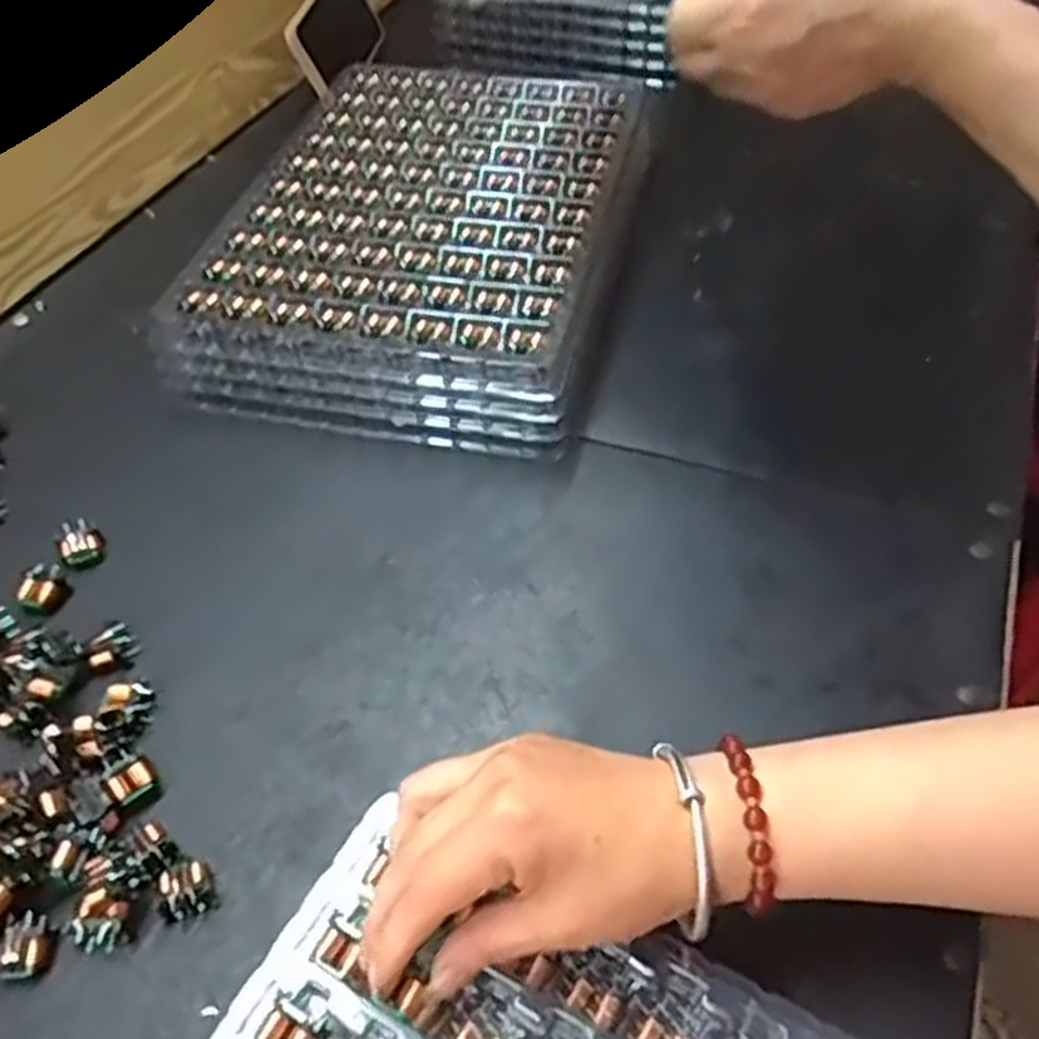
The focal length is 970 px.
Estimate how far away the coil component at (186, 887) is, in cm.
38.9
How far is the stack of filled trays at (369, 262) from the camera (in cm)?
66.3
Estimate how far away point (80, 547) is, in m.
0.502
